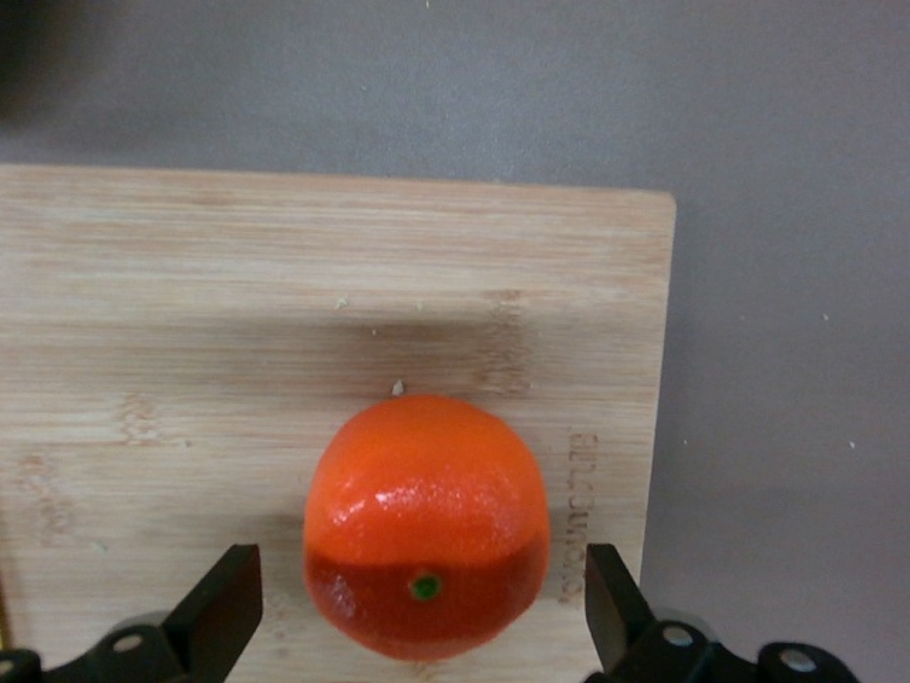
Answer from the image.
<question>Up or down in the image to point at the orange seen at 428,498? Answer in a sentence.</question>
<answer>I'd say up.</answer>
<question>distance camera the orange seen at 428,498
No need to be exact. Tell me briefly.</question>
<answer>5 in or so.</answer>
